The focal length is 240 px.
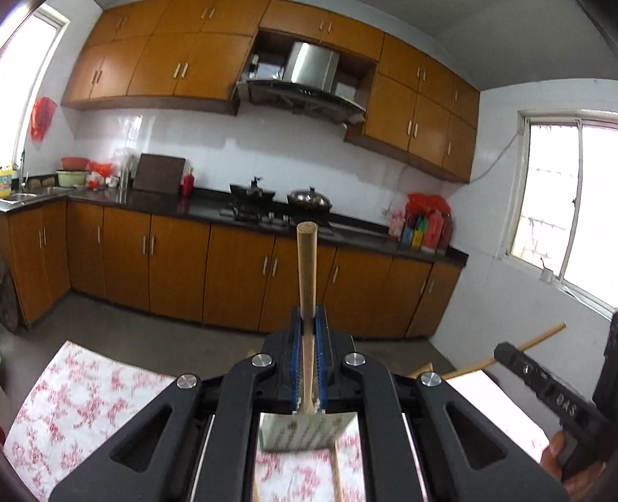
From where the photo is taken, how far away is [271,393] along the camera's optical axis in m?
0.068

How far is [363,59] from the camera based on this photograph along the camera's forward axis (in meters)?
1.336

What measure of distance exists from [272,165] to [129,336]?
1.560m

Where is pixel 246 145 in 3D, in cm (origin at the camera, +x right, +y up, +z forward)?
(-47.4, 79.5, 167.9)

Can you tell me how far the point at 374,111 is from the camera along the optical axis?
1.436m

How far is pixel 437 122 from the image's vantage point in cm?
153.8

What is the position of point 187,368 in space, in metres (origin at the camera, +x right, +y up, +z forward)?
(-0.652, -0.634, 1.083)

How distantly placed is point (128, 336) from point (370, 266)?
160.3 cm

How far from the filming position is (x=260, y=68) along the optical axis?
1.494m

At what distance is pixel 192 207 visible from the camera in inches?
54.12

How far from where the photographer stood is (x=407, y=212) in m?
2.010

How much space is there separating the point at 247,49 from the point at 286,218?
3.955 ft

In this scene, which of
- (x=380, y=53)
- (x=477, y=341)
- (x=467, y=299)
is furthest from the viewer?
(x=467, y=299)

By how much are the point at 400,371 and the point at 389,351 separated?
0.240m

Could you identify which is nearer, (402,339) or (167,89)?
(167,89)

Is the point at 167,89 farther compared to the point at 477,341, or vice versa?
the point at 477,341

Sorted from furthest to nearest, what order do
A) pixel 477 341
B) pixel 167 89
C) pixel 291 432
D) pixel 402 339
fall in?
pixel 402 339, pixel 477 341, pixel 167 89, pixel 291 432

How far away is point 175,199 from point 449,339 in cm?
240.2

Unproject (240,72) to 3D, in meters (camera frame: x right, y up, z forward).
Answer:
(-0.430, 1.124, 1.190)

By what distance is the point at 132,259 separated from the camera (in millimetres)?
1201

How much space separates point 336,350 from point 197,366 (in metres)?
1.343

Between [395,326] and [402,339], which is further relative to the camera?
[402,339]

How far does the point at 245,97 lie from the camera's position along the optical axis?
1.452m
